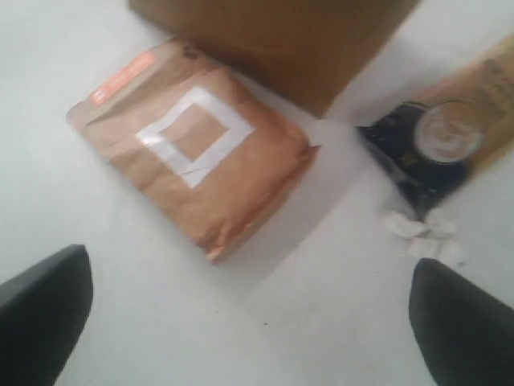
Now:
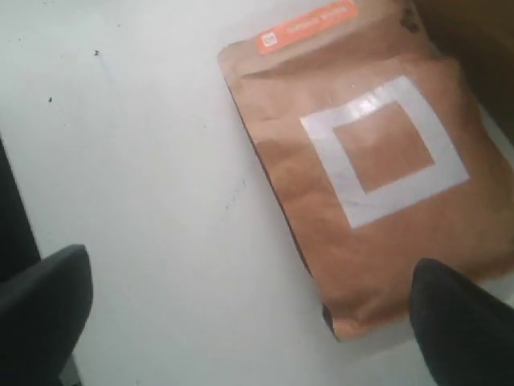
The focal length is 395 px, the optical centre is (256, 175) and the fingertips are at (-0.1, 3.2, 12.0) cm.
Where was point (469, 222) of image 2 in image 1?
[265, 155]
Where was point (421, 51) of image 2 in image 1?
[203, 68]
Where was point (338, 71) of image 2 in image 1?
[153, 98]
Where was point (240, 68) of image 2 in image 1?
[84, 119]
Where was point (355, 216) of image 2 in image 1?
[191, 180]
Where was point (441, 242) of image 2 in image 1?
[252, 174]
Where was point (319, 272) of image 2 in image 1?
[184, 226]
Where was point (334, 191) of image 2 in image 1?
[172, 171]
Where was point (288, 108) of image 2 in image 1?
[125, 132]
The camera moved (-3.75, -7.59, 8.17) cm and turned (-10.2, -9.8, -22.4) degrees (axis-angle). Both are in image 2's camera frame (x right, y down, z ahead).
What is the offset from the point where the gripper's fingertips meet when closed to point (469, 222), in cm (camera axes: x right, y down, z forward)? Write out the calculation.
In image 1: (265, 155)
Lens distortion: small
Without the rotation = (265, 155) rotated by (10.2, 9.8, 22.4) degrees = (354, 102)
Parallax in y = 102 − 222 = -120 px
Pixels from centre = 102 − 175 = -73 px
Depth = (focal length × move down − pixels from centre × move ahead) / parallax = (395 × (-7.59) − (-73) × 8.17) / (-120) = (-2998.05 − (-596.41)) / (-120) = -2401.64 / (-120) = 20.0 cm
Right of the camera = (x − centre x) × depth / focal length = (469 − 256) × 20.0 / 395 = 10.8 cm
Down from the camera = (y − centre y) × depth / focal length = (222 − 175) × 20.0 / 395 = 2.4 cm
Offset = (right, down, depth) − fingertips = (10.8, 2.4, 20.0) − (-0.1, 3.2, 12.0) = (10.9, -0.8, 8.0) cm
Would the fingertips close on that exact spot? no
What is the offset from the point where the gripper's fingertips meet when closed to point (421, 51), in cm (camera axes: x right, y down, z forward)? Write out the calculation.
In image 1: (203, 68)
Lens distortion: small
Without the rotation = (203, 68) rotated by (10.2, 9.8, 22.4) degrees = (330, -11)
Parallax in x = 330 − 421 = -91 px
Pixels from centre = 330 − 256 = 74 px
Depth = (focal length × move right − pixels from centre × move ahead) / parallax = (395 × (-3.75) − 74 × 8.17) / (-91) = (-1481.25 − 604.58) / (-91) = -2085.83 / (-91) = 22.9 cm
Right of the camera = (x − centre x) × depth / focal length = (421 − 256) × 22.9 / 395 = 9.6 cm
Down from the camera = (y − centre y) × depth / focal length = (51 − 175) × 22.9 / 395 = -7.2 cm
Offset = (right, down, depth) − fingertips = (9.6, -7.2, 22.9) − (-0.1, 3.2, 12.0) = (9.7, -10.4, 10.9) cm
Would the fingertips close on that exact spot? no
